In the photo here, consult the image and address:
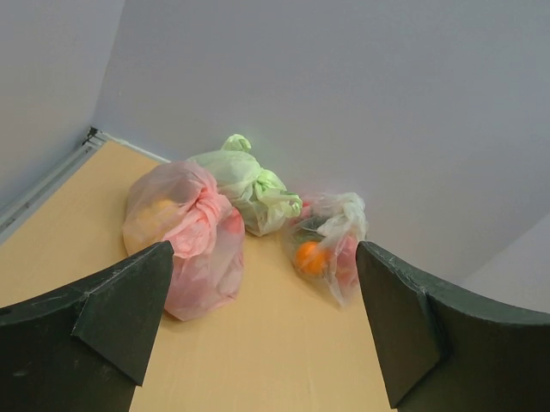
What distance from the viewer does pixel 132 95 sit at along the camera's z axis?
0.751 metres

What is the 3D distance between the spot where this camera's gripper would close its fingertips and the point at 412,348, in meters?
0.075

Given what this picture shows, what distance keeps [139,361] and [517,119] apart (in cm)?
94.1

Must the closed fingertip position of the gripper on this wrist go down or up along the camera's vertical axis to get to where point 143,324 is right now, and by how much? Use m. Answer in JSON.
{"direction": "down", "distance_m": 0.024}

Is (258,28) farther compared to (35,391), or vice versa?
(258,28)

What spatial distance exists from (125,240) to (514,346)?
22.56 inches

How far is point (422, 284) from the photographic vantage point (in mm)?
93

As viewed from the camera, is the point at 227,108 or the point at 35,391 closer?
the point at 35,391

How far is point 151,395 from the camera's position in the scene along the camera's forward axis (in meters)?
0.419

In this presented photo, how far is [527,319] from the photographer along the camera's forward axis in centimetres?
6.2

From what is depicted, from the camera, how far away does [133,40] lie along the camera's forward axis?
68.8cm

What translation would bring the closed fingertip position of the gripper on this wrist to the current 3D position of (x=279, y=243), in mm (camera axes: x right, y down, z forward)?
(12, 62, 667)

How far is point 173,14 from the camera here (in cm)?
66.1

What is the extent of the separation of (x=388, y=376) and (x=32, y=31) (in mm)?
543

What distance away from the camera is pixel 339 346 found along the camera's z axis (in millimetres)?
659

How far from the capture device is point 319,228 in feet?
2.445

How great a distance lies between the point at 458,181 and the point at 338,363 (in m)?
0.573

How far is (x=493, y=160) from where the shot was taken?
2.768 ft

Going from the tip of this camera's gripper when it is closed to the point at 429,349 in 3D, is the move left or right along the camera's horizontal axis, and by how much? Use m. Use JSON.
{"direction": "right", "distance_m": 0.043}

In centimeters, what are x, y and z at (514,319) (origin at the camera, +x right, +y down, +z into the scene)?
(4.4, 2.0, 6.2)

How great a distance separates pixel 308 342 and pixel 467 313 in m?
0.601

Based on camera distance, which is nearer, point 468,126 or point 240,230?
point 240,230

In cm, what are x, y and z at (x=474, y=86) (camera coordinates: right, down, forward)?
(43.7, -27.6, 73.6)

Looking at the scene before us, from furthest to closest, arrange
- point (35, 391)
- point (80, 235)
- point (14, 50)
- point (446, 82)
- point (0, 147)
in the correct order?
point (446, 82) → point (80, 235) → point (0, 147) → point (14, 50) → point (35, 391)

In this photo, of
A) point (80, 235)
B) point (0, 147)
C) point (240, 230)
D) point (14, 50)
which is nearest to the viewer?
point (14, 50)

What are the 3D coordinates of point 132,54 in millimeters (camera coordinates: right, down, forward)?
(-305, -330, 703)

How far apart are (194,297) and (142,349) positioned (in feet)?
1.246
